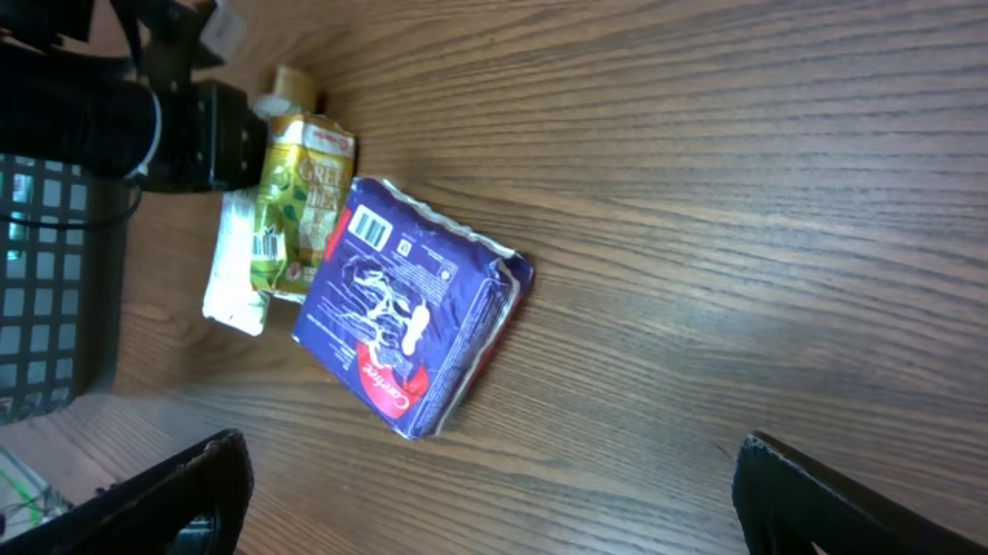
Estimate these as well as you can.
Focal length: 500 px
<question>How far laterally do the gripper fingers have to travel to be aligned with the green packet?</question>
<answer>13.6 centimeters left or so.</answer>
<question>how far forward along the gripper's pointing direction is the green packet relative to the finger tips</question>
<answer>Approx. 29.0 centimeters.</answer>
